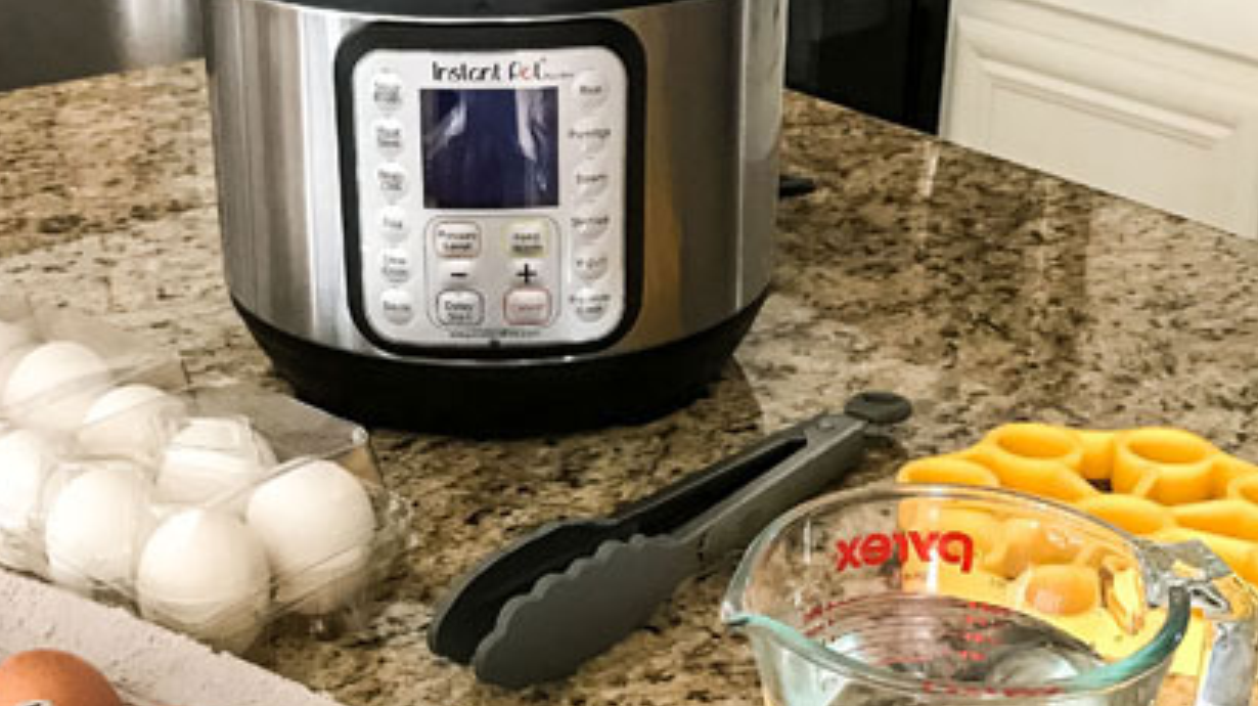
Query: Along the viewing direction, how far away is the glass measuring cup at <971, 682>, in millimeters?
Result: approx. 940 millimeters
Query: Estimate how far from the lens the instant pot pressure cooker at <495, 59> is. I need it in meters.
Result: approx. 1.051 meters
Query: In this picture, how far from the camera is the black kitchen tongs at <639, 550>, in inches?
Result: approx. 39.1 inches
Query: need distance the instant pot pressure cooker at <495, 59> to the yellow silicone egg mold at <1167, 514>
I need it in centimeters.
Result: approx. 27.4 centimeters
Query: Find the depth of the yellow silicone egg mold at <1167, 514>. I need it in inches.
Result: approx. 40.6 inches
